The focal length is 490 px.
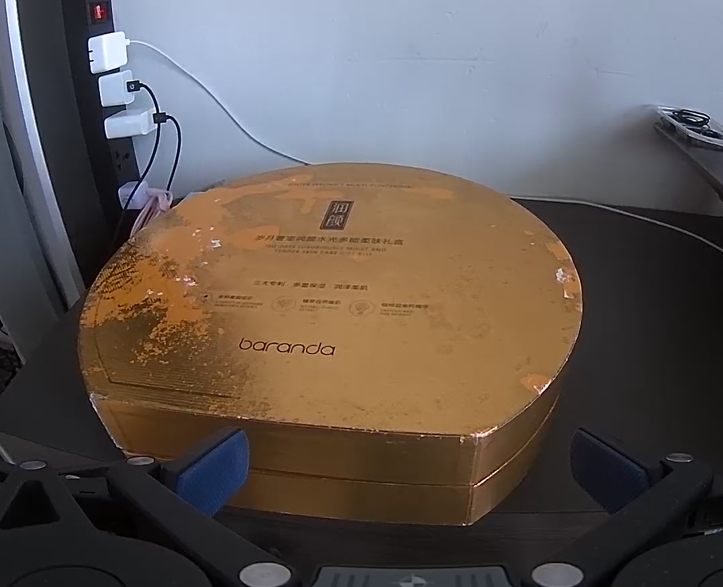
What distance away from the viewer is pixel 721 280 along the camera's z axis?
47.3cm

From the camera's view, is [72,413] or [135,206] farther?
[135,206]

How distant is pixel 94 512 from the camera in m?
0.079

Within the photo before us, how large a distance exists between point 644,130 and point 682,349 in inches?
13.93

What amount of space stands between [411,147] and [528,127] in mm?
160

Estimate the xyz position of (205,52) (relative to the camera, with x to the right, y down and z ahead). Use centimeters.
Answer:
(-22.0, -32.9, 61.3)

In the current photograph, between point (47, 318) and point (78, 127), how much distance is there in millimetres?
278

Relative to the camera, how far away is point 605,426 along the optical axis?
32.7 cm

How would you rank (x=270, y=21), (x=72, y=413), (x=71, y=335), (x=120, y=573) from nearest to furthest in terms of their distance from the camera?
(x=120, y=573) < (x=72, y=413) < (x=71, y=335) < (x=270, y=21)

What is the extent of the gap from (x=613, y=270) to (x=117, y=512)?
0.531 metres

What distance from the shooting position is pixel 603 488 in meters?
0.098

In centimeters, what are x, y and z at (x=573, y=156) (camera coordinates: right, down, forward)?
(28.6, -19.0, 62.7)

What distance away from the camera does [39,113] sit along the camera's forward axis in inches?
19.64

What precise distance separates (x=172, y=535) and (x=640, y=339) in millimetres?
436

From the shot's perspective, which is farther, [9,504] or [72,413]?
[72,413]

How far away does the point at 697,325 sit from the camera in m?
0.412

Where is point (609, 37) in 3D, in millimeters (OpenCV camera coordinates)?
(307, -331, 524)

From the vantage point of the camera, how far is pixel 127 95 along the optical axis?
559 mm

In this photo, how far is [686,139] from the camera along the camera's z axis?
0.492 metres

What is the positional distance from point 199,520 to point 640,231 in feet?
2.081

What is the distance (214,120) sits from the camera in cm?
67.1

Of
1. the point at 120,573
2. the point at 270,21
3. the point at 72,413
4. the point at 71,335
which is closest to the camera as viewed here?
the point at 120,573

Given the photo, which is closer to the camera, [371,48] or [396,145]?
[371,48]
